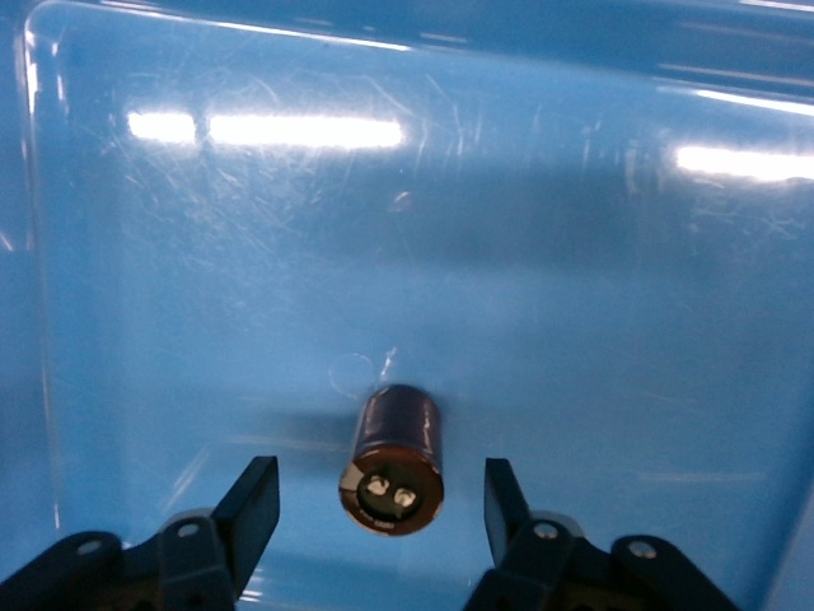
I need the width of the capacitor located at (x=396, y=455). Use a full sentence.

From the image, the width of the capacitor located at (x=396, y=455) is estimated at 1.0 inches.

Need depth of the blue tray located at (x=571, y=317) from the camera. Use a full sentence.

The blue tray located at (x=571, y=317) lies at roughly 6.5 inches from the camera.

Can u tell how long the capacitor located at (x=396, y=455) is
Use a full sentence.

In real life, the capacitor located at (x=396, y=455) is about 1.9 inches long.

